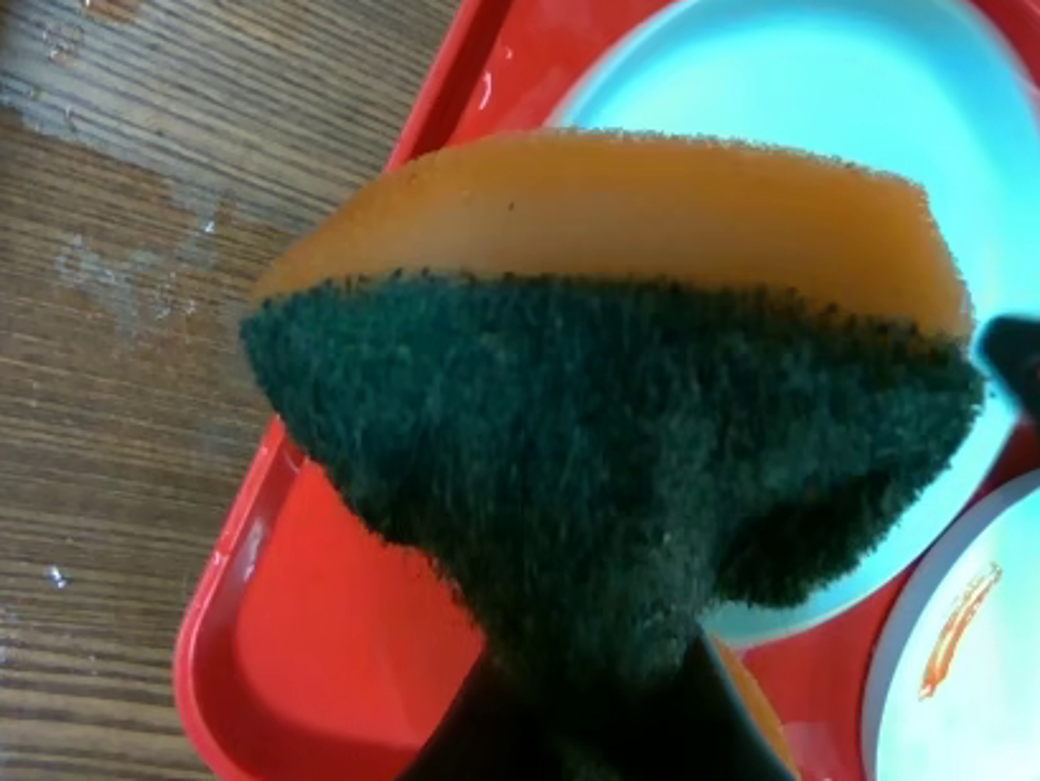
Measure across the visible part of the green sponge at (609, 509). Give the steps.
True size ≈ 3.2 cm
Endpoints: (606, 689), (614, 282)
Apparent size = √((614 - 606)² + (689 - 282)²) = 407 px
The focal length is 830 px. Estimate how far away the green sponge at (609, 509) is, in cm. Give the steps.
Depth = focal length × true size / apparent size = 830 × 3.2 / 407 = 6.5 cm
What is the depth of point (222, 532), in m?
0.20
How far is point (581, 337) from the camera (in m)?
0.06
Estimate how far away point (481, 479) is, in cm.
6.4
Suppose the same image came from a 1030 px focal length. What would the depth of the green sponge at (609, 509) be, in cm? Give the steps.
Depth = focal length × true size / apparent size = 1030 × 3.2 / 407 = 8.1 cm
